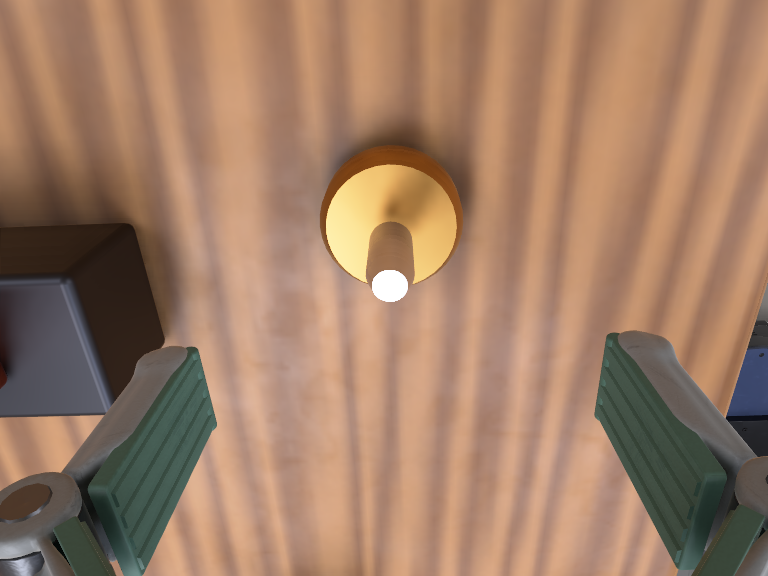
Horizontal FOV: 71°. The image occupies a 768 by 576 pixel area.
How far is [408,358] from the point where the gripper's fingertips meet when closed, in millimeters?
202

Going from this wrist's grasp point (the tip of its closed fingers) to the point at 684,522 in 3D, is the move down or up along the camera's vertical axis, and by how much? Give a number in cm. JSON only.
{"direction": "down", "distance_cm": 1.9}

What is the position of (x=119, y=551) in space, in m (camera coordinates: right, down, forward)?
(-0.049, 0.048, 0.099)

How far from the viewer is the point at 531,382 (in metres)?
0.341

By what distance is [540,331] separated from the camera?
1.063ft

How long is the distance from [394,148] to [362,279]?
67mm

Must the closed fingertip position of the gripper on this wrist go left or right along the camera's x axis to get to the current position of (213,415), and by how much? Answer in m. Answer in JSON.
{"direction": "left", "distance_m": 0.048}

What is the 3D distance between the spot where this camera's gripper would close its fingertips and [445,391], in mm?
219

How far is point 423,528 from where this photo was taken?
405mm

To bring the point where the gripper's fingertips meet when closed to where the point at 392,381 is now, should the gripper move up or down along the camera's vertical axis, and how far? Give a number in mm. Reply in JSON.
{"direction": "down", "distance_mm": 37}

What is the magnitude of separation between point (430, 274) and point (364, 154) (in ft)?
0.223

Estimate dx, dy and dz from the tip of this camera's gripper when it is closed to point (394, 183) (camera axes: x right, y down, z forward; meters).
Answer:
(0.001, -0.072, 0.120)

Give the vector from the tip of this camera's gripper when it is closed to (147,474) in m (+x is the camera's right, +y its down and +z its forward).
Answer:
(-0.050, 0.014, -0.030)

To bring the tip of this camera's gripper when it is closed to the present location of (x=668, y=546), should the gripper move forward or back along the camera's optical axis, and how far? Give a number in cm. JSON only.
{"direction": "back", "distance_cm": 3.5}

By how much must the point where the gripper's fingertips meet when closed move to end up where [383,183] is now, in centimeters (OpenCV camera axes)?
(-0.4, -7.2, 12.0)

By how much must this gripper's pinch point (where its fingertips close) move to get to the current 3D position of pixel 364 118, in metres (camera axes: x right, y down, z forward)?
(-0.014, -0.107, 0.135)

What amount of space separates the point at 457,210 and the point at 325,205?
0.064m

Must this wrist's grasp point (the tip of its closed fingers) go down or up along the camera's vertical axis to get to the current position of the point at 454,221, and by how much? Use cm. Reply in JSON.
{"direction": "up", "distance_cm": 5.5}

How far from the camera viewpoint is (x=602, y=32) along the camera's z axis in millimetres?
250

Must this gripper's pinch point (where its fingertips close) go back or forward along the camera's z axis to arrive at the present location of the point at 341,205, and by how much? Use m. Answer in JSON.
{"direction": "forward", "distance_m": 0.126}
